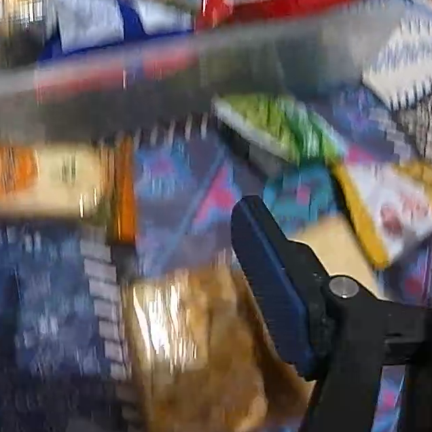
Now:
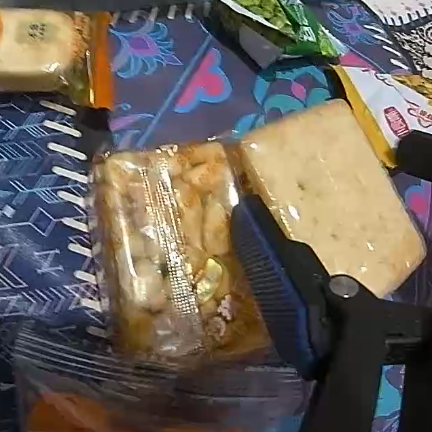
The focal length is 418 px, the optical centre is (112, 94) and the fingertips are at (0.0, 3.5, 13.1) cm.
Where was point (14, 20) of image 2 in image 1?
[47, 163]
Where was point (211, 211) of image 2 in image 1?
[216, 325]
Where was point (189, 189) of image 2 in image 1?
[197, 308]
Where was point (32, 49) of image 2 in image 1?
[65, 190]
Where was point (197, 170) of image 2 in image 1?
[205, 289]
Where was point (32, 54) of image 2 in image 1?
[66, 194]
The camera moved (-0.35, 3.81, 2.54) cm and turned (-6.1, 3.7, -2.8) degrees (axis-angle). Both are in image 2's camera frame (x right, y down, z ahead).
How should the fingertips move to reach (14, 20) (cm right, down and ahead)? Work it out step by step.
In image 1: (47, 163)
Lens distortion: small
Without the rotation = (47, 163) rotated by (6.1, -3.7, 2.8) degrees = (18, 115)
Disparity in y = 115 - 20 = 95 px
Pixels from centre = 115 - 94 = 21 px
Depth = (focal length × move down - pixels from centre × move ahead) / disparity = (418 × 3.81 - 21 × 2.54) / 95 = (1592.58 - 53.34) / 95 = 1539.24 / 95 = 16.2 cm
Right of the camera ≈ -3.9 cm
Down from the camera ≈ -3.0 cm
From the fingertips = (right, down, depth) - fingertips = (-3.9, -3.0, 16.2) - (0.0, 3.5, 13.1) = (-3.9, -6.5, 3.1) cm
Would the fingertips close on that exact spot? no
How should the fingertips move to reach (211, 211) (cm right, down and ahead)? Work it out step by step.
In image 1: (216, 325)
Lens distortion: too large to triangulate
Estimated depth ≈ 12.0 cm
Right of the camera ≈ 3.0 cm
Down from the camera ≈ 3.5 cm
From the fingertips = (right, down, depth) - fingertips = (3.0, 3.5, 12.0) - (0.0, 3.5, 13.1) = (3.0, 0.0, -1.1) cm
Would the fingertips close on that exact spot? maybe
